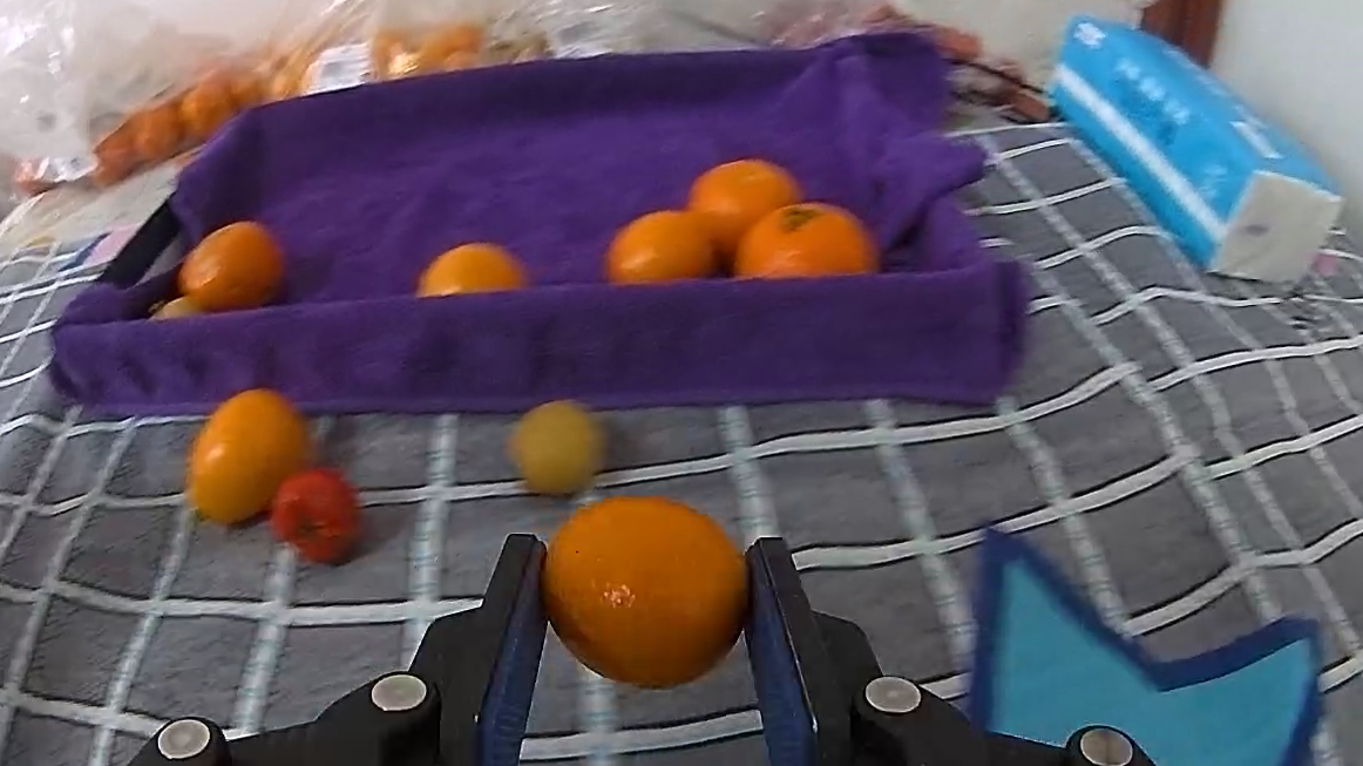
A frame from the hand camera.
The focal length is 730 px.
If a radar at the camera scanned the scene, which of the oval orange fruit seen at (642, 583) or the blue tissue pack would give the longer echo delay?
the blue tissue pack
In which direction, right or left, would the blue tissue pack travel across the frame if it were brought toward the middle?
left
To get rid of the blue tissue pack with a single half-width crop, which side should I cut away, right or left?
right
Suppose both were swapped for identical balls at the same spots. Which ball would appear tinier, the blue tissue pack or the oval orange fruit seen at (642, 583)?
the blue tissue pack
Treating the image as a 2D array with row 0 at the bottom, is the blue tissue pack in a higher-numbered row than the oval orange fruit seen at (642, 583)?
yes
